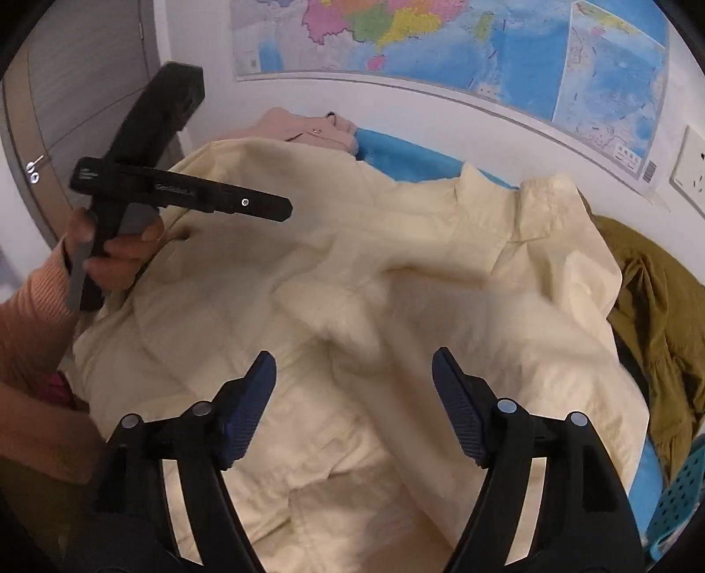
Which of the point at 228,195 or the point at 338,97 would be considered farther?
the point at 338,97

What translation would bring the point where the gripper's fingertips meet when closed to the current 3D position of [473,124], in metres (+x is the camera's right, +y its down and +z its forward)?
(0.164, -0.259, 0.175)

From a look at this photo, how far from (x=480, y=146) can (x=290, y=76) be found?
0.436m

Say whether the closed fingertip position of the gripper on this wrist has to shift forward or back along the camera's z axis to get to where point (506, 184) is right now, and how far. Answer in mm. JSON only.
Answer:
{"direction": "forward", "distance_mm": 195}

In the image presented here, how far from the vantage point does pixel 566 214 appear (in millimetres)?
204

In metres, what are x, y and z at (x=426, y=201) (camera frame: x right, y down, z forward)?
(0.077, -0.088, 0.273)

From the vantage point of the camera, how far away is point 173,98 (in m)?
0.091

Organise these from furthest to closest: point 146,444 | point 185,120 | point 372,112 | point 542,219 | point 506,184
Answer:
point 372,112 > point 506,184 > point 542,219 > point 185,120 > point 146,444

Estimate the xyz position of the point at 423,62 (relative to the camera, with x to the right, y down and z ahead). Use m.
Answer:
(0.099, -0.317, 0.284)

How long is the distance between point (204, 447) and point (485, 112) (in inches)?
16.31

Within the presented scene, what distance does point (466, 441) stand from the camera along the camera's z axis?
0.069 m

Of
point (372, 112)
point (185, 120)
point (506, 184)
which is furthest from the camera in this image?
point (372, 112)

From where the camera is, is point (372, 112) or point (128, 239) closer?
point (128, 239)

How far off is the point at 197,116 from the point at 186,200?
49.30 inches

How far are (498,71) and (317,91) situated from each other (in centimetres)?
36.0

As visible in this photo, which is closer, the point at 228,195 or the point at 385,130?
the point at 228,195

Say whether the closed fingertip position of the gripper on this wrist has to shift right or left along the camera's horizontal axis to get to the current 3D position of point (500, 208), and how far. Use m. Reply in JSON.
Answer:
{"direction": "right", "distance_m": 0.161}

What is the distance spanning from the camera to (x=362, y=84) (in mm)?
377

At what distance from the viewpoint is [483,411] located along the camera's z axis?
0.227 ft

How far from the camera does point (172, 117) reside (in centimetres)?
9.6

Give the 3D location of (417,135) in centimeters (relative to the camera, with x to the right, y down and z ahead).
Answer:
(10.1, -23.7, 38.1)

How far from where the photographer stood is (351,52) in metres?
0.339

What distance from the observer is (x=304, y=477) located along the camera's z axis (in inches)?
5.78

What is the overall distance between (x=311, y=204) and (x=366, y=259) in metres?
0.084

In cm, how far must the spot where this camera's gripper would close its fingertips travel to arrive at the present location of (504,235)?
22.2

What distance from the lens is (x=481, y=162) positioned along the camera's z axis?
1.095ft

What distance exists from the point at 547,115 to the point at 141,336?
475mm
